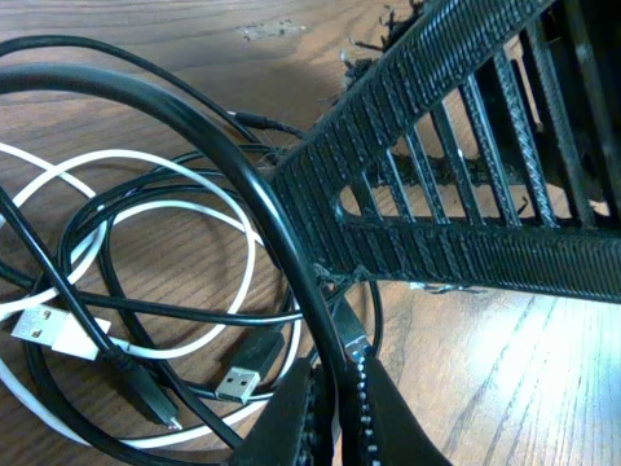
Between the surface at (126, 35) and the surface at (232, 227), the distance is fifteen centimetres.
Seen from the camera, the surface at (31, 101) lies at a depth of twenty-one centimetres.
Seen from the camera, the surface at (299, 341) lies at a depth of twenty centimetres.
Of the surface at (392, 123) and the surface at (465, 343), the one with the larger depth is the surface at (465, 343).
